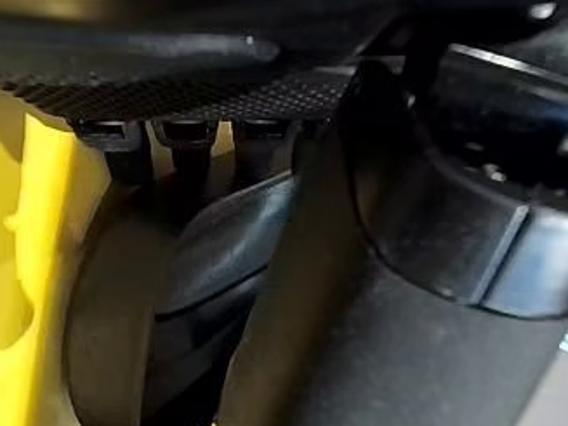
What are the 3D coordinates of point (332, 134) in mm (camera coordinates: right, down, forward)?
(6, -10, 65)

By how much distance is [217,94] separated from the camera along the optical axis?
0.244 ft

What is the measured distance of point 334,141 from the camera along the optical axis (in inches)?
2.53

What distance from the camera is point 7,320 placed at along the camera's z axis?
0.16m

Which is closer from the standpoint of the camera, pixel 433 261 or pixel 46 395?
pixel 433 261

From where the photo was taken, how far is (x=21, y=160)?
13.8 cm

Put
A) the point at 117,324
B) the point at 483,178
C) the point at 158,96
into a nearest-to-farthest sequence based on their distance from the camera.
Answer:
the point at 483,178 < the point at 158,96 < the point at 117,324

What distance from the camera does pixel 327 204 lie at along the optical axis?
63 millimetres

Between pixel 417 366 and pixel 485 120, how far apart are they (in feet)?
0.09

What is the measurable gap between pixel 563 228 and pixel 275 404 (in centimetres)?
4.0

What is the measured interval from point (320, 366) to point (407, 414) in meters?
0.01

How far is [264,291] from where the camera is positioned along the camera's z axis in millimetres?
73

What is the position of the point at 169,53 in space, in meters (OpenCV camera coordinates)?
(-0.013, -0.018, 0.060)

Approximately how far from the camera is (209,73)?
0.214ft

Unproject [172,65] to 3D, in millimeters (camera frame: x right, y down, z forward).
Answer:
(-13, -18, 62)

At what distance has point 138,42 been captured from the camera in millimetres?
57

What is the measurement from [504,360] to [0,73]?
0.07m

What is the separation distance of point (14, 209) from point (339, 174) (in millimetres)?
115

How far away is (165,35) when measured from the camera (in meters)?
0.06

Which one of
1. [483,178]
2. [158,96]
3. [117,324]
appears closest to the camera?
[483,178]

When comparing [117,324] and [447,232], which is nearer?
[447,232]

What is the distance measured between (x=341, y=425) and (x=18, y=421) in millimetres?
166
